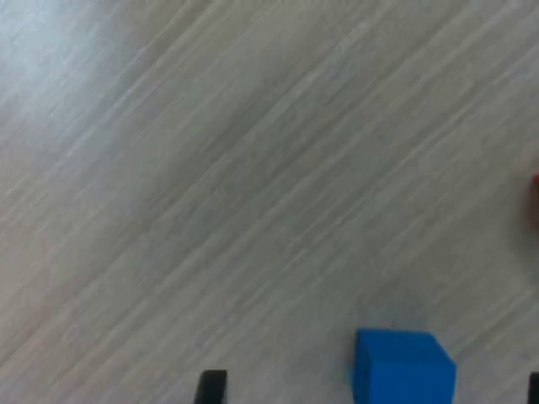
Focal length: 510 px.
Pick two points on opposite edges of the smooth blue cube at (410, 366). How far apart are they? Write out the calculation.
True size: about 3.5 cm
Edges: (354, 366), (456, 366)
Size in the image = 456 - 354 = 102 px
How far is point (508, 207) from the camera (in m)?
0.172
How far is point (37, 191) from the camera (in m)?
0.178
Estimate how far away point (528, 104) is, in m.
0.166
